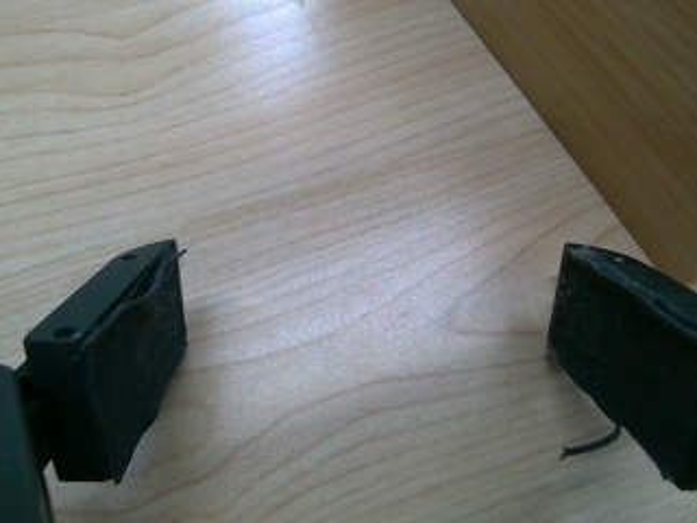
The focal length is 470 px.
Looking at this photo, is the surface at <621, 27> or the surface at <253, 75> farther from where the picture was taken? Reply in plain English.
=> Between the surface at <621, 27> and the surface at <253, 75>, the greater distance from the camera belongs to the surface at <253, 75>.
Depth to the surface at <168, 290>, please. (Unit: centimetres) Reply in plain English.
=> The camera is separated from the surface at <168, 290> by 8.1 centimetres.
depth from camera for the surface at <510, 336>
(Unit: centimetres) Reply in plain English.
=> The range from the camera to the surface at <510, 336> is 10.8 centimetres.
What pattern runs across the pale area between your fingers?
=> It has a wavy, curving wood grain pattern.
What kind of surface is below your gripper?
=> A light wooden surface
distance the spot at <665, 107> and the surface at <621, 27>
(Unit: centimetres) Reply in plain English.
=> Between the spot at <665, 107> and the surface at <621, 27>, the distance is 2.1 centimetres.
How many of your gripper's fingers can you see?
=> I can see two gripper fingers.
